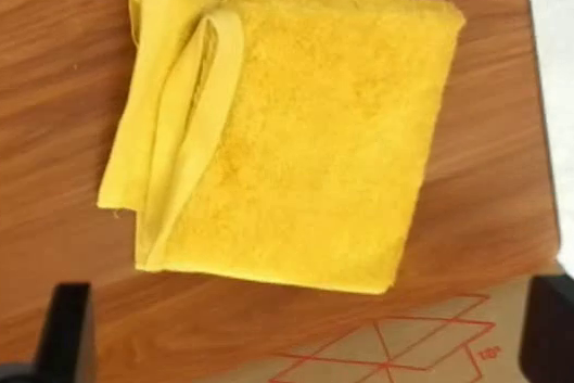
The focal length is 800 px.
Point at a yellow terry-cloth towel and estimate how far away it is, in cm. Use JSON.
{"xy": [292, 67], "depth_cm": 41.7}
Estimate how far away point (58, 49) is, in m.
0.427
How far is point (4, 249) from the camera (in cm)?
49.0
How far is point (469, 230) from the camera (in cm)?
50.3
